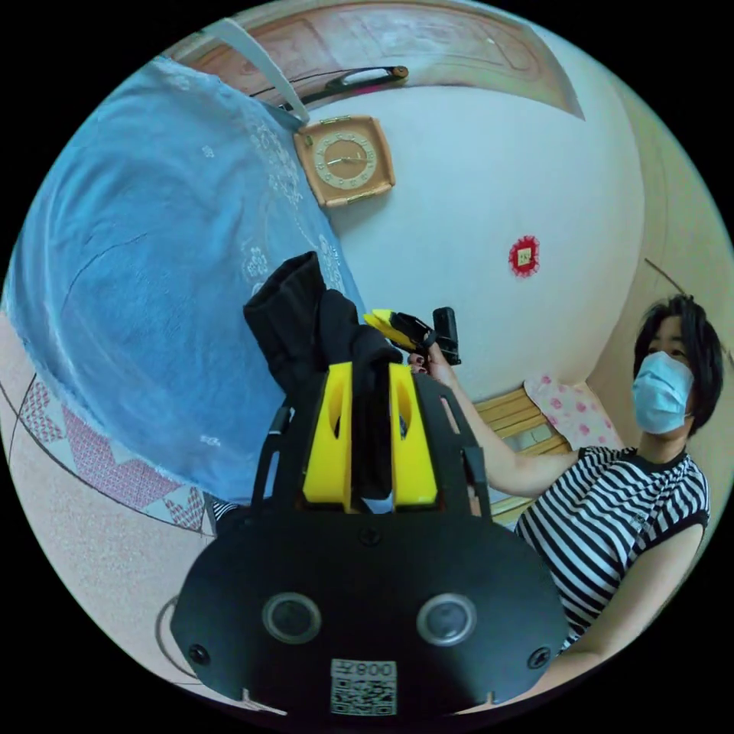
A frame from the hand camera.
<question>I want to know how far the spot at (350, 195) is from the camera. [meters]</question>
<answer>It's roughly 1.032 m from the lens.</answer>
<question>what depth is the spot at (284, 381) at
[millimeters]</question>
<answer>305 mm, roughly.</answer>
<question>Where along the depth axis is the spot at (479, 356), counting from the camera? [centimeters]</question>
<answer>Roughly 224.3 cm.</answer>
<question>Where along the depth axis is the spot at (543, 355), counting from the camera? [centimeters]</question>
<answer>The spot at (543, 355) sits about 224.9 cm away.</answer>
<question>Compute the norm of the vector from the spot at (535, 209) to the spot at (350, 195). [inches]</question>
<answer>roughly 59.2 in</answer>
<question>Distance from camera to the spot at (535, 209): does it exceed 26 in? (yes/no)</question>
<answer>Yes.</answer>
